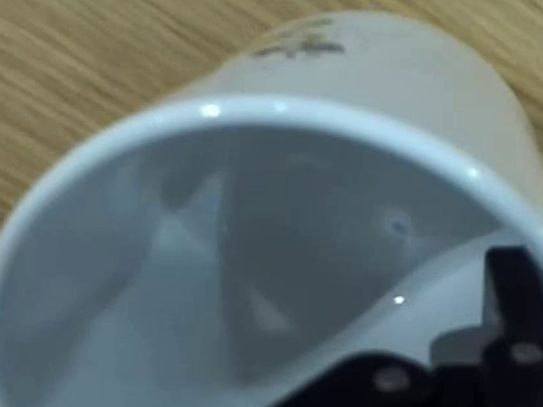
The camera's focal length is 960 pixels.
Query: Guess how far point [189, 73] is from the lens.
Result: Maybe 24.1 cm.
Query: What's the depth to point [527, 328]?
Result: Estimated at 13.3 cm.
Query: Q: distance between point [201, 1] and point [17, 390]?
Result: About 11.1 cm.
